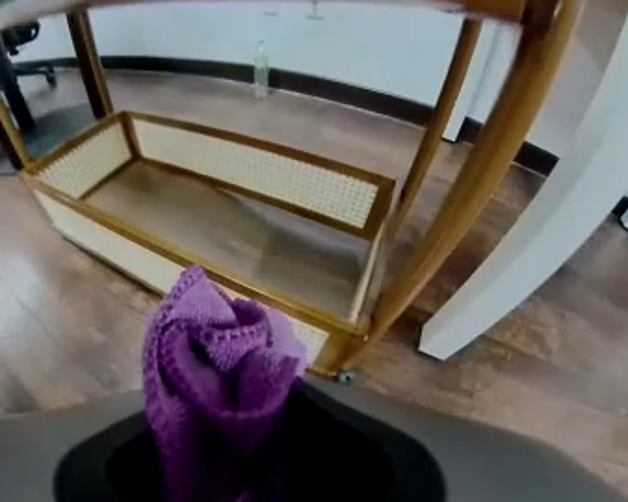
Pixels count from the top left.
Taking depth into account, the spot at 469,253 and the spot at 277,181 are 418 millimeters apart.
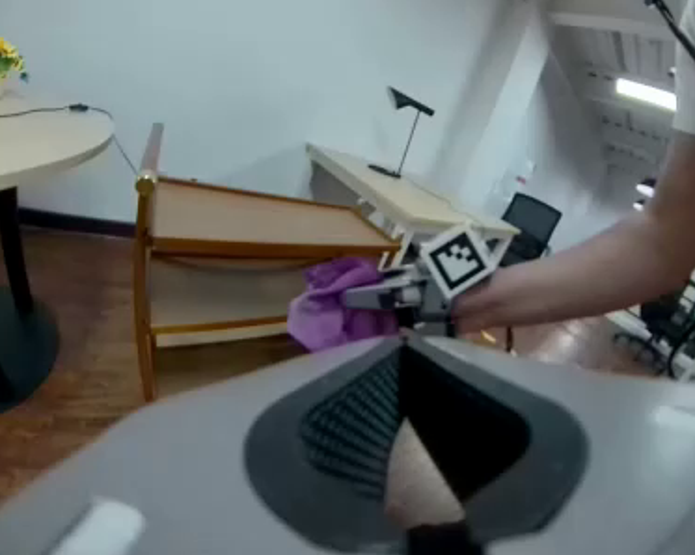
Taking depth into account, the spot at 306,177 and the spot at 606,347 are 2762 millimeters apart.
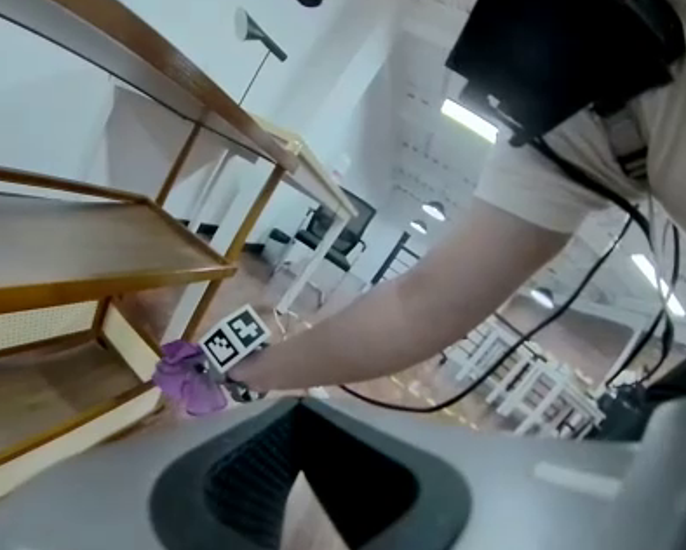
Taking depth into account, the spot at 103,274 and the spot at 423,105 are 4353 millimeters apart.
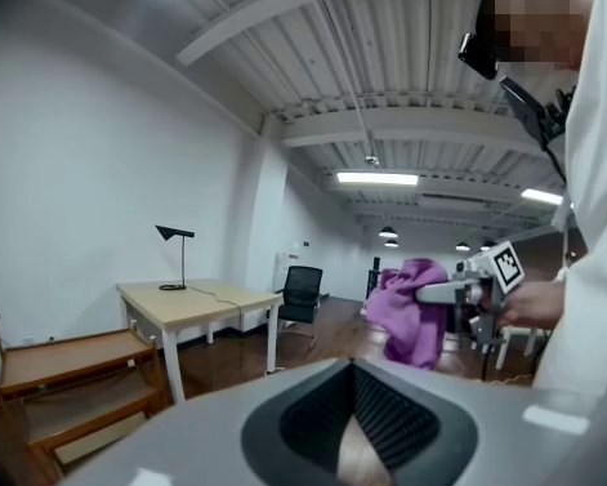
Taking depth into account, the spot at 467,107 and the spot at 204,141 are 2643 millimeters apart.
